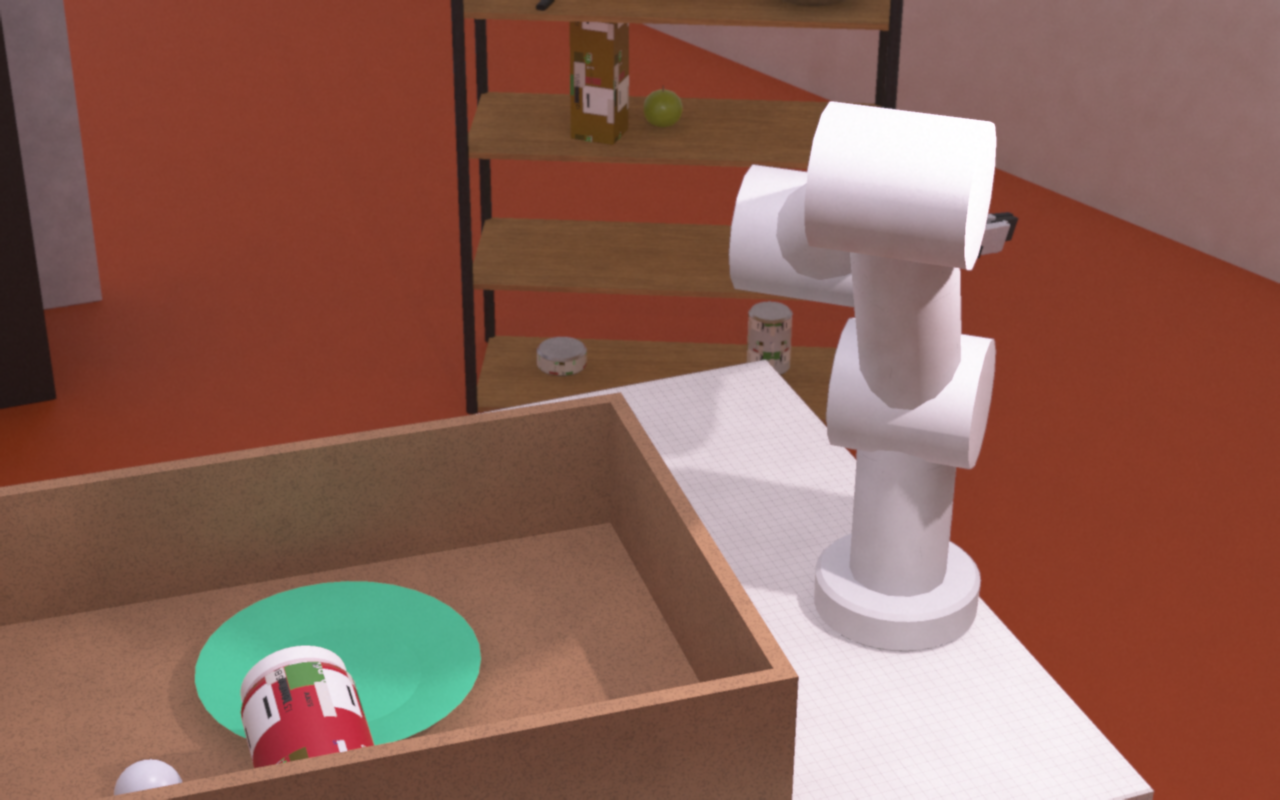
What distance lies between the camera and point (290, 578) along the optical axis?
5.834ft

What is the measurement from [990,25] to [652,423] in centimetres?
264.3

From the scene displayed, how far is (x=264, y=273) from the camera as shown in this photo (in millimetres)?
4110

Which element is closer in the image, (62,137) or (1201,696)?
(1201,696)

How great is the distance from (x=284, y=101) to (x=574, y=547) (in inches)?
125.64

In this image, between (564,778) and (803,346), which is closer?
(564,778)

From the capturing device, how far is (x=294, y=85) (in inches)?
193.30

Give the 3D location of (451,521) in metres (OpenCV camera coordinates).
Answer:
(-0.154, 0.099, 1.802)

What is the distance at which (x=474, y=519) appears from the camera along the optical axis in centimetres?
180.8

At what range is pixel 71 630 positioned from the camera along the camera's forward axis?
1715 mm

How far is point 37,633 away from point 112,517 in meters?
0.109

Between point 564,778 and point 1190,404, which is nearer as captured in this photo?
point 564,778

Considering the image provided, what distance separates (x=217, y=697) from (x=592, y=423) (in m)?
0.381

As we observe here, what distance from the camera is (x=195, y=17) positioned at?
527.7 cm

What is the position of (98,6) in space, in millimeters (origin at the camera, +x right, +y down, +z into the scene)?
(-1309, -951, 5338)

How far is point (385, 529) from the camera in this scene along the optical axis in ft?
5.859

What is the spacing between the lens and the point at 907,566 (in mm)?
1692
